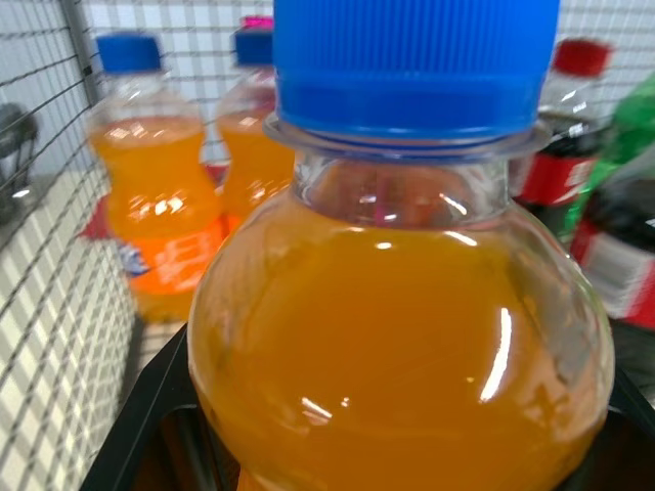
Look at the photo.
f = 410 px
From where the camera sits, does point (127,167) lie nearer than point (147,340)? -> Yes
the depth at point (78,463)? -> ~18.1 cm
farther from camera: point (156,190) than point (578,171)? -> No
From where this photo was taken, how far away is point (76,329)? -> ~25.4 cm
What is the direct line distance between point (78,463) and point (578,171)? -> ~31.3 cm
